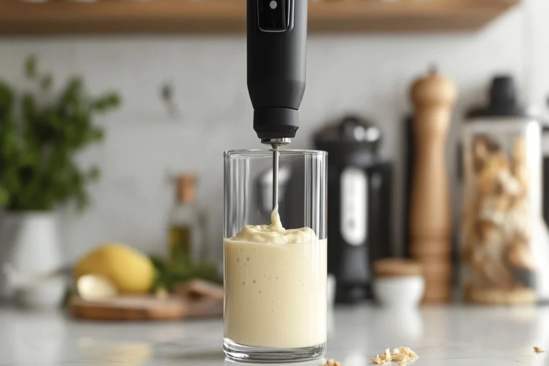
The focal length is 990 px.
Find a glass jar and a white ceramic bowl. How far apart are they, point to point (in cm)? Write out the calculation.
Glass jar: at (501, 203), depth ~ 114.5 cm
White ceramic bowl: at (399, 291), depth ~ 112.8 cm
Gap across the image ~ 15.5 cm
Depth gap = 114.5 - 112.8 = 1.7 cm
Total distance = sqrt(gap across the image**2 + depth gap**2) = sqrt(15.5**2 + 1.7**2) = 15.6 cm
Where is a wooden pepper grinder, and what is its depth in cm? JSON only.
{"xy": [431, 185], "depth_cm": 118.9}
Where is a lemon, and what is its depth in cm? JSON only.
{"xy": [118, 268], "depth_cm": 111.4}
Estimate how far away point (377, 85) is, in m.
1.276
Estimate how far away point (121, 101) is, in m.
1.285
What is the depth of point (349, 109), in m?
1.276
